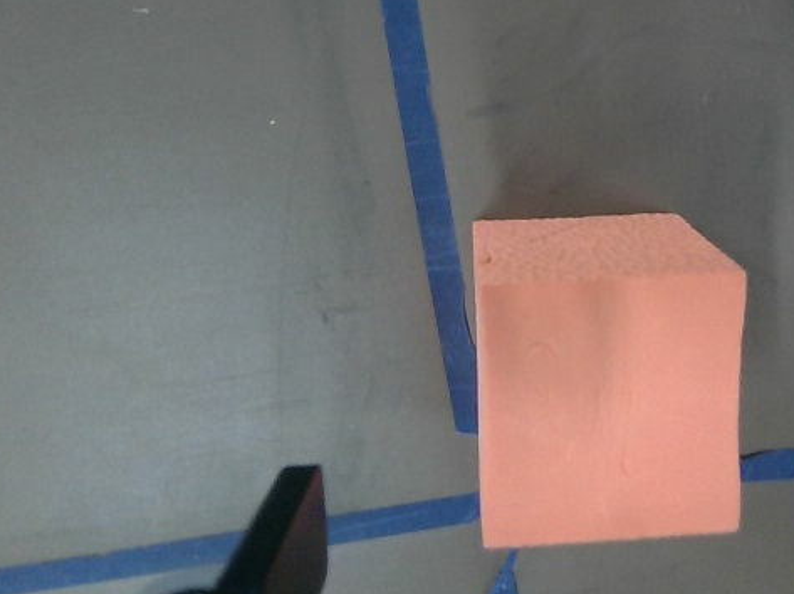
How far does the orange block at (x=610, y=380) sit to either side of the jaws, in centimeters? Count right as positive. +1.2
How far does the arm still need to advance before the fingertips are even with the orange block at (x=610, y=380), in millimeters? 13
